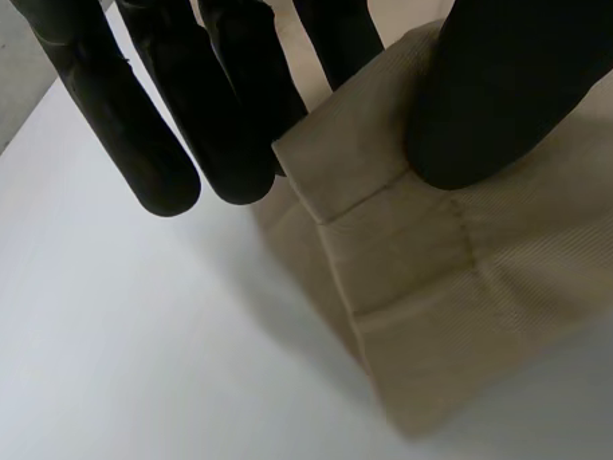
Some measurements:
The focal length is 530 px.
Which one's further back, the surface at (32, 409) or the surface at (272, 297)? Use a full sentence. Between the surface at (32, 409) and the surface at (272, 297), the more distant from the lens is the surface at (32, 409).
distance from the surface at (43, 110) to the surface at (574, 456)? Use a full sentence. distance from the surface at (43, 110) to the surface at (574, 456) is roughly 47.4 cm
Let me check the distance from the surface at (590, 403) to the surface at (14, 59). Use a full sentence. The actual distance between the surface at (590, 403) and the surface at (14, 59) is close to 51.4 cm.
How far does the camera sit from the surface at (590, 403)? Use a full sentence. As far as I can tell, the surface at (590, 403) is 10.9 cm from the camera.
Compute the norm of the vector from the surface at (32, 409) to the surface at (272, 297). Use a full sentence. The surface at (32, 409) and the surface at (272, 297) are 13.2 cm apart.
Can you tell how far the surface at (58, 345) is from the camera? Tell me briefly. The surface at (58, 345) is at a depth of 23.8 cm.
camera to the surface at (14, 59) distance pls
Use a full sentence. Measured from the camera, the surface at (14, 59) is 46.3 cm away.
